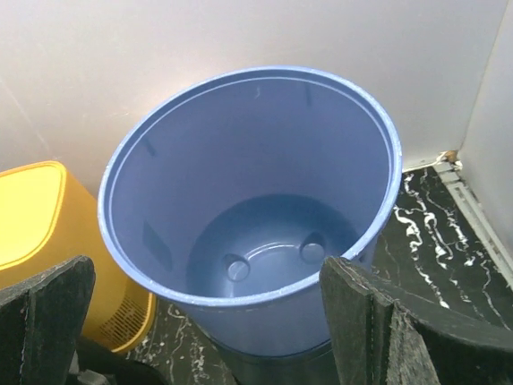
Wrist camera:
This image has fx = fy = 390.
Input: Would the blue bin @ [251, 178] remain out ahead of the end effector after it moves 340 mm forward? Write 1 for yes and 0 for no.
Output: 0
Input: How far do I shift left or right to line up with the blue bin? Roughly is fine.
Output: right: 43 mm
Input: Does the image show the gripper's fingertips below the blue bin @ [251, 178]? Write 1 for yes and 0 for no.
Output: 1
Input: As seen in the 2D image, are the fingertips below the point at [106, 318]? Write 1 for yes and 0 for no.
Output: 0
